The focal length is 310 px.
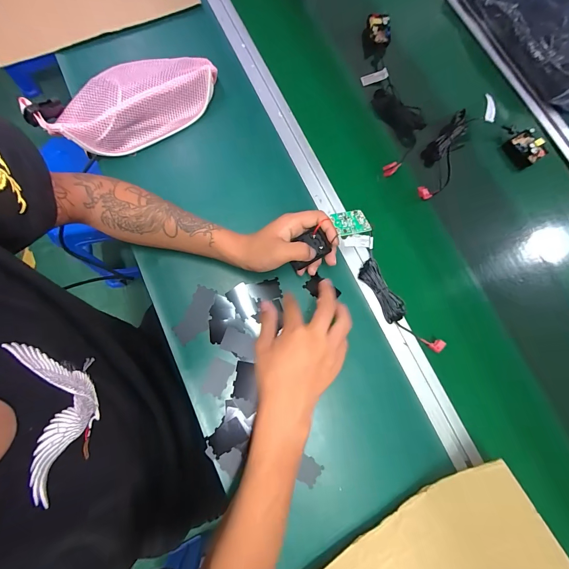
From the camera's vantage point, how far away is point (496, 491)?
40.6 cm

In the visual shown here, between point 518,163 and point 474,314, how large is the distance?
293 mm

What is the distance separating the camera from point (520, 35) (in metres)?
0.557

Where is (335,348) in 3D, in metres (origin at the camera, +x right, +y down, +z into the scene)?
(0.059, 0.075, 0.369)

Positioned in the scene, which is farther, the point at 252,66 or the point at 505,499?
the point at 252,66

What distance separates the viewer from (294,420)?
0.344 m

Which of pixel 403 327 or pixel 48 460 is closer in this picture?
pixel 48 460

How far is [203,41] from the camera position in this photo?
21.61 inches

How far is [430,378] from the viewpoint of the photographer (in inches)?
18.93

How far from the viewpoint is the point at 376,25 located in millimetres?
575

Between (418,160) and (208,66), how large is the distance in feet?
1.316

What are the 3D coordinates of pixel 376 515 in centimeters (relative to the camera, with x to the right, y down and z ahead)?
(11.8, 30.0, 41.6)

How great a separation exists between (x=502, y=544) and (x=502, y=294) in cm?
33.7

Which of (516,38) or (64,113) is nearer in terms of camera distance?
(64,113)

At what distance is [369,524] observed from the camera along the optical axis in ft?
1.352

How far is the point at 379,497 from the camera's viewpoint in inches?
16.76

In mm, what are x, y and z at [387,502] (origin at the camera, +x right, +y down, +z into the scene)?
(134, 287, 422)

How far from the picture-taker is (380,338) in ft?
1.830

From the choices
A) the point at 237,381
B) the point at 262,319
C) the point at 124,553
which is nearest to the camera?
the point at 124,553

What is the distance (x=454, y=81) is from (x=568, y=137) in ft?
1.128

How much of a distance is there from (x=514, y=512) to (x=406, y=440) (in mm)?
135

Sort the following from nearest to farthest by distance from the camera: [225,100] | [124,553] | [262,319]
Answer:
[124,553] → [262,319] → [225,100]

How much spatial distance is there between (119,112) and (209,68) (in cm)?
16.4
